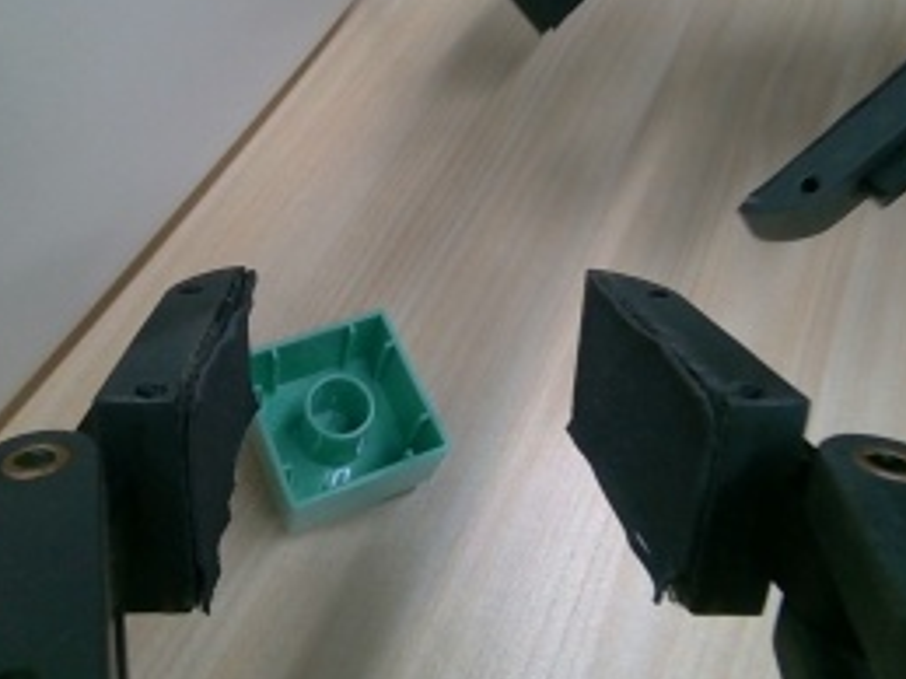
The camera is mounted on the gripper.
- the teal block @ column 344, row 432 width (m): 0.033
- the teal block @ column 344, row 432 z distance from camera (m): 0.151
